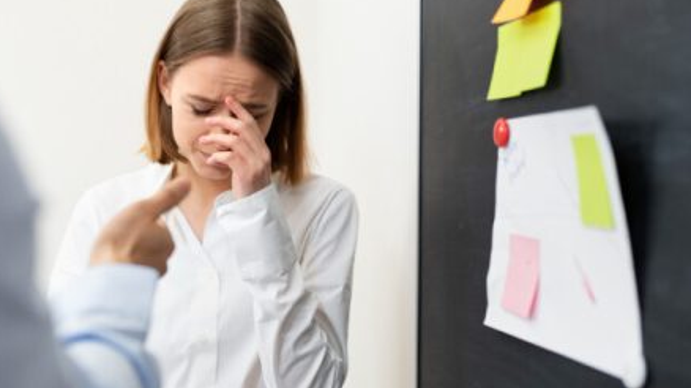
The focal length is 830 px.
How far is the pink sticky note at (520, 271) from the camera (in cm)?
106.6
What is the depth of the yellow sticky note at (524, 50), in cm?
103.9
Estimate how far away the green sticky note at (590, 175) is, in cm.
87.4
